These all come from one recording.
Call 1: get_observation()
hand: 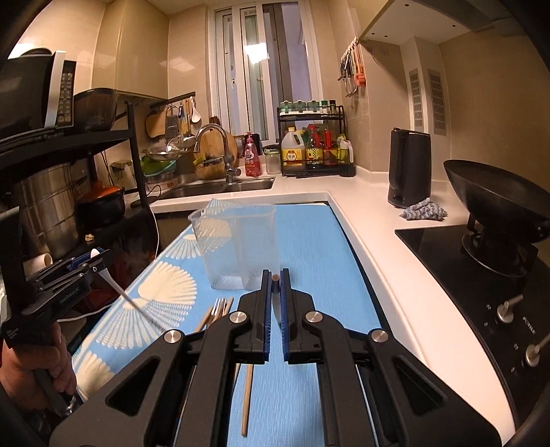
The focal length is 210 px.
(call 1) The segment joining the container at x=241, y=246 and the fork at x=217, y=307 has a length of 11.9 centimetres.
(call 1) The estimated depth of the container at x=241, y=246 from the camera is 35.7 centimetres.
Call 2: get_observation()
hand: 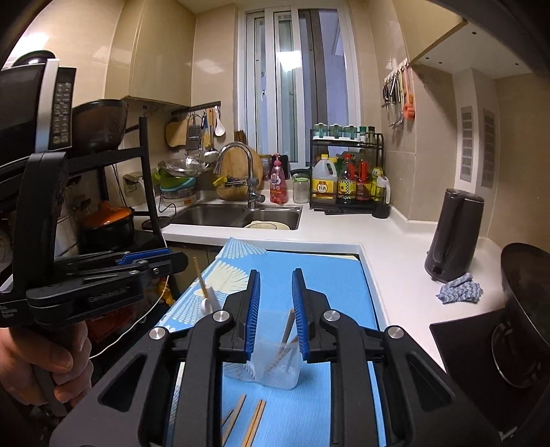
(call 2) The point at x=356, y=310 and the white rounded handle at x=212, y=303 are 35.6 centimetres apart.
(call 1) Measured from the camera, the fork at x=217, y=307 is 34.6 centimetres away.
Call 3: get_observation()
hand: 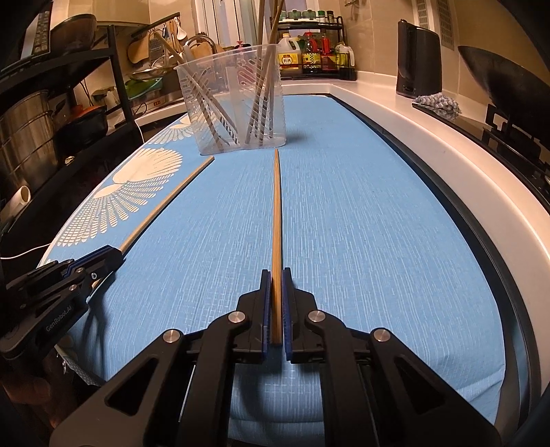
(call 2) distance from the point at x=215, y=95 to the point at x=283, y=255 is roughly 109.9 centimetres
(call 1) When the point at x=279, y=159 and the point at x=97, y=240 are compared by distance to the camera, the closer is the point at x=97, y=240.
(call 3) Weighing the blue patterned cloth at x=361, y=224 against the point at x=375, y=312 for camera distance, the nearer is the point at x=375, y=312.
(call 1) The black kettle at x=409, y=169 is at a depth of 51.1 centimetres.
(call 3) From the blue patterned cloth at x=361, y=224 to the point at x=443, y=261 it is 7.7 centimetres.
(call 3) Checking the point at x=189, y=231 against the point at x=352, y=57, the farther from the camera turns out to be the point at x=352, y=57.
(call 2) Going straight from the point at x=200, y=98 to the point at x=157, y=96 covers 35.3 centimetres.
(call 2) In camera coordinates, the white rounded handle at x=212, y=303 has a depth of 28.3 centimetres.
